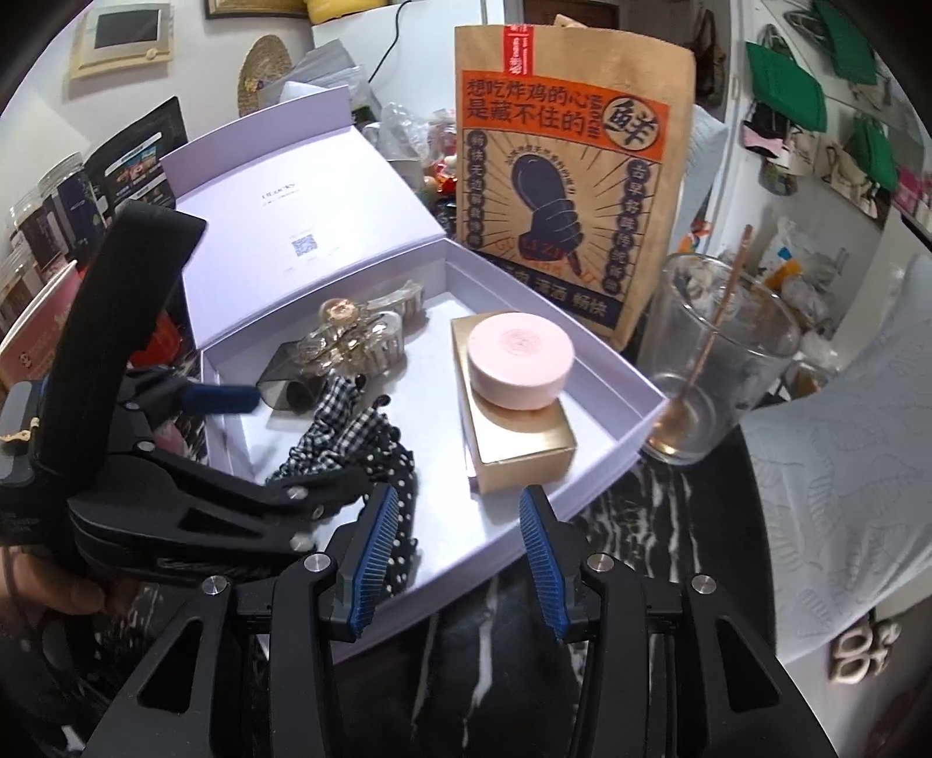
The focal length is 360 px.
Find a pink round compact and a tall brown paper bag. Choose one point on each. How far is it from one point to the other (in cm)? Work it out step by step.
Pink round compact: pixel (522, 356), depth ≈ 15.7 cm
Tall brown paper bag: pixel (574, 119), depth ≈ 15.7 cm
Difference in the image plane ≈ 15.1 cm
Depth difference = 15.7 − 15.7 = 0.0 cm
Total distance = √(difference in the image plane² + depth difference²) = √(15.1² + 0.0²) = 15.1 cm
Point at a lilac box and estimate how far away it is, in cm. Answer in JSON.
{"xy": [309, 217], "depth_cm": 26.3}
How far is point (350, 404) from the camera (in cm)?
20.9
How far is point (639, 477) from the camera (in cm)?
19.7
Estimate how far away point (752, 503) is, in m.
0.17
